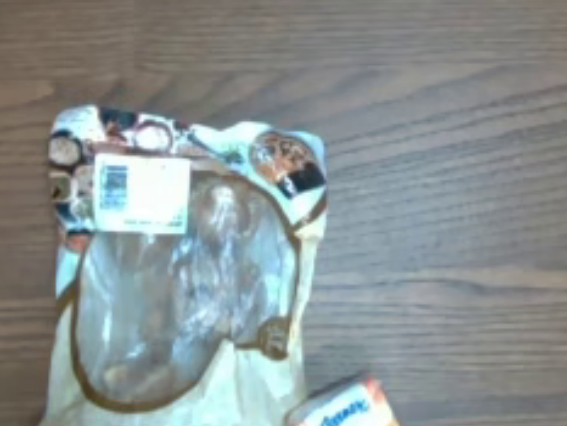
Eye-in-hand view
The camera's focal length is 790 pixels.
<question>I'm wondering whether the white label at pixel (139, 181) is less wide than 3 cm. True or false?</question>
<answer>false</answer>
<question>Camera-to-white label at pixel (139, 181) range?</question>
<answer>The white label at pixel (139, 181) sits about 41.0 cm away.</answer>
